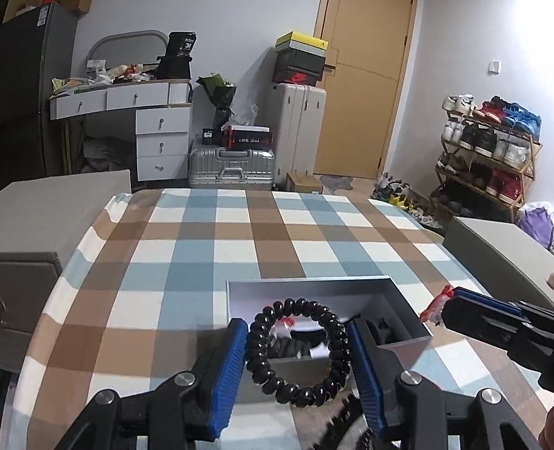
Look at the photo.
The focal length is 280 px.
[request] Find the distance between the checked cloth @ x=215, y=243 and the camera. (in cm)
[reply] Depth: 43cm.
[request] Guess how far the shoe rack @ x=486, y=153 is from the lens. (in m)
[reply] It's 1.20m away.
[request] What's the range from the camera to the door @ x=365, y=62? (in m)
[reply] 2.01m, roughly.
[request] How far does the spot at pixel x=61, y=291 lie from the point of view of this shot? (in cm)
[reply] It's roughly 27cm from the lens.
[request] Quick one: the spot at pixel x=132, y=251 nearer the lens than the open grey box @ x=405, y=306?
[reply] No
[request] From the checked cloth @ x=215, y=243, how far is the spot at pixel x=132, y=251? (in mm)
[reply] Roughly 134mm.
